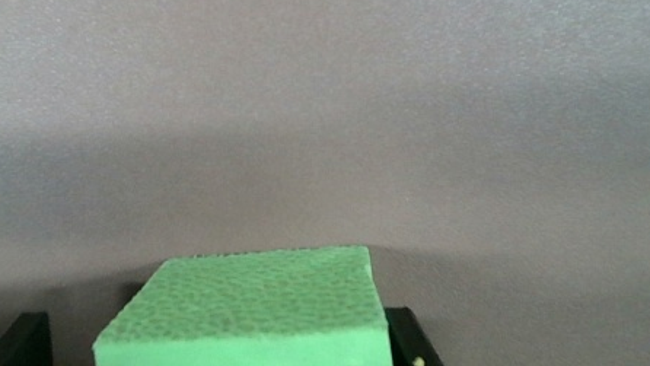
- Looking at this frame, how far are the fingertips from the green block at (249,356)?
A) 3 centimeters
B) 1 centimeter
C) 6 centimeters
- C)
